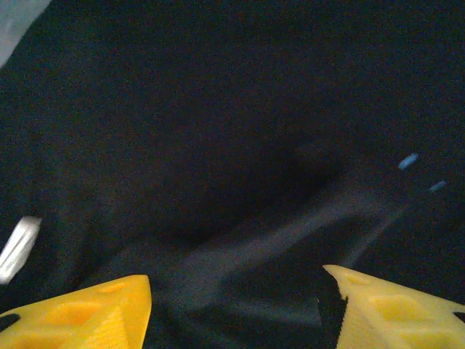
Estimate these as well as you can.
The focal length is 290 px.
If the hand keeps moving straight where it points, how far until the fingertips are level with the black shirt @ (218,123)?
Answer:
The fingertips would draw even with the black shirt @ (218,123) after a forward move of 8.2 cm.
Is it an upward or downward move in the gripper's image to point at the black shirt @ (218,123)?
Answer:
Per the wrist feed, pointing the jaws at the black shirt @ (218,123) needs a move up.
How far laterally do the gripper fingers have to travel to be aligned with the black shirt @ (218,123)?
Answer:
In the left-right direction, the black shirt @ (218,123) is displaced from the claw by 0.8 cm to the left.
